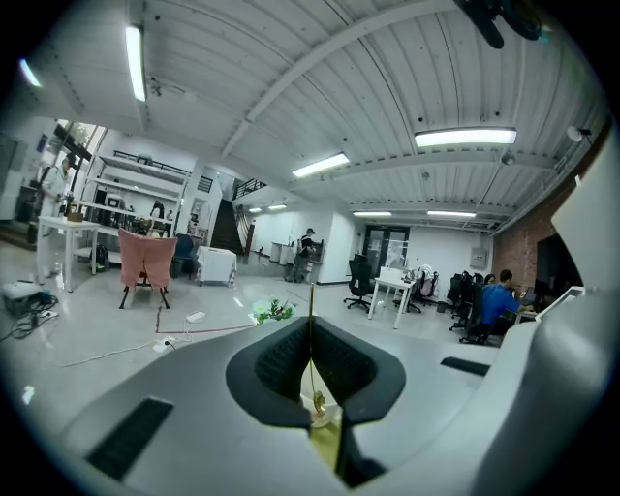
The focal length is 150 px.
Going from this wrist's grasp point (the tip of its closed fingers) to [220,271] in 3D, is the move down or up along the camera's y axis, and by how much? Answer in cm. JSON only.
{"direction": "down", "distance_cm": 43.6}

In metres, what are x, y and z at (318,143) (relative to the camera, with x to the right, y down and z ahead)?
(0.177, -1.958, 2.472)

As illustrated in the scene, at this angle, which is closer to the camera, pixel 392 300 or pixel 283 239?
pixel 392 300

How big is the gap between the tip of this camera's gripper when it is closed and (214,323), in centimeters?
199.2

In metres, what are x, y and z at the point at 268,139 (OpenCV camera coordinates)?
(-0.799, -2.145, 2.501)

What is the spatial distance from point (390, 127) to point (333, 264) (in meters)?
4.19

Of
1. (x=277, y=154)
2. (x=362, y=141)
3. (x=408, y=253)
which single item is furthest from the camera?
(x=408, y=253)

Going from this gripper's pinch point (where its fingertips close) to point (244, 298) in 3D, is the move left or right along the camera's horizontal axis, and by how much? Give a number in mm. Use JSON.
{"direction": "left", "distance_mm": 1158}

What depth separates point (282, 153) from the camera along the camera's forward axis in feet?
9.74

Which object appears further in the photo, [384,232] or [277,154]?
[384,232]

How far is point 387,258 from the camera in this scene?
5.04 meters

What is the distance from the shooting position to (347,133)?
2056 mm

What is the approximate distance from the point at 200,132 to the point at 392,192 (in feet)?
16.27

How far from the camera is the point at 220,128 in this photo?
2188 millimetres

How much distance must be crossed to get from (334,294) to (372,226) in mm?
3151

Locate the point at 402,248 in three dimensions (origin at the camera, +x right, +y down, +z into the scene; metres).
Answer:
(3.366, 0.080, 4.773)

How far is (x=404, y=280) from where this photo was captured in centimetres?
267.9

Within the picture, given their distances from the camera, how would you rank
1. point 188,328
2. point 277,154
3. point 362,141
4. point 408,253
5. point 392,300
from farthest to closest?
1. point 408,253
2. point 392,300
3. point 277,154
4. point 362,141
5. point 188,328

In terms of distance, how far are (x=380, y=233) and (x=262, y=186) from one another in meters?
4.73

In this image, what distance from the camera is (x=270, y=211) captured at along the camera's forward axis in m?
5.72

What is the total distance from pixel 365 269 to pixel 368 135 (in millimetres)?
2446

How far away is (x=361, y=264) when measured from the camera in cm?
283.3

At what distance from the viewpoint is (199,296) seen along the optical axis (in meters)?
1.96

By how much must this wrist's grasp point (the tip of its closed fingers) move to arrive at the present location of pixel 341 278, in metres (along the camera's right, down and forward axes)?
(1.226, 1.173, 5.318)

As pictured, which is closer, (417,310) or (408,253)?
(417,310)

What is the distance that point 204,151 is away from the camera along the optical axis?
2705 mm

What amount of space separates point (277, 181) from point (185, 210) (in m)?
2.64
